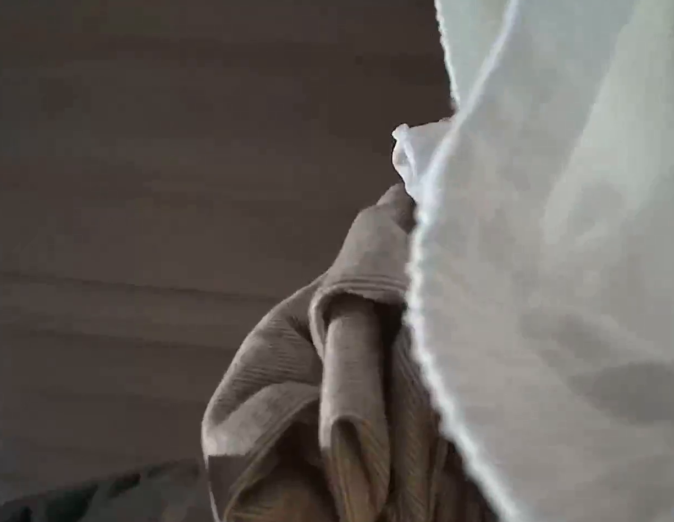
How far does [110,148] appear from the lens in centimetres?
94.5

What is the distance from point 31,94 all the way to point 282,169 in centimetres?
44.3

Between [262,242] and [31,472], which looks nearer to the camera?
[262,242]

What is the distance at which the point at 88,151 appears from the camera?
94.8 centimetres

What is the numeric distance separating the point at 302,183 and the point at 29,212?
0.537m

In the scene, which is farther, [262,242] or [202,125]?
[262,242]

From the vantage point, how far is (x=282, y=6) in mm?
805

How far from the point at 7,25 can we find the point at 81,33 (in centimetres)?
13.1

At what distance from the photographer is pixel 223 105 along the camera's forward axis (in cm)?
89.1

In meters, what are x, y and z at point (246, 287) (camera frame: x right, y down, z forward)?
(-0.185, 0.050, 1.086)

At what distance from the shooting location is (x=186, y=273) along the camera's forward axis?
107.5cm

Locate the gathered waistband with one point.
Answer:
[362, 500]

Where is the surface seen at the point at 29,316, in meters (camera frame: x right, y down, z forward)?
(-0.685, 0.115, 1.165)

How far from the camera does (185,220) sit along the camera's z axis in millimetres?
1010

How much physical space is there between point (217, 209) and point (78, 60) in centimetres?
33.0

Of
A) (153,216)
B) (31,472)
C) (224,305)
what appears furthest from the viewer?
(31,472)

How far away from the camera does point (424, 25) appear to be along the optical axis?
2.646ft

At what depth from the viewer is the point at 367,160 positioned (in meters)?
0.925
